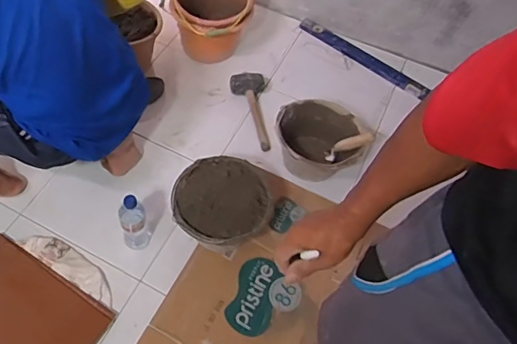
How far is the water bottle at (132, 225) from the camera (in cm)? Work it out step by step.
Endpoints: (127, 195), (140, 249)
Physical span ≈ 14.4 cm
Span in pixels = √((140 − 127)² + (249 − 195)²) = 56 px
Focal length ≈ 470 px
Distance from the camera = focal length × physical span ÷ span in pixels = 470 × 14.4 ÷ 56 = 120.9 cm
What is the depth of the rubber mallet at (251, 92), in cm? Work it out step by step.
Endpoints: (258, 72), (263, 151)
Physical span ≈ 25.6 cm
Span in pixels = √((263 − 258)² + (151 − 72)²) = 79 px
Distance from the camera = focal length × physical span ÷ span in pixels = 470 × 25.6 ÷ 79 = 152.3 cm
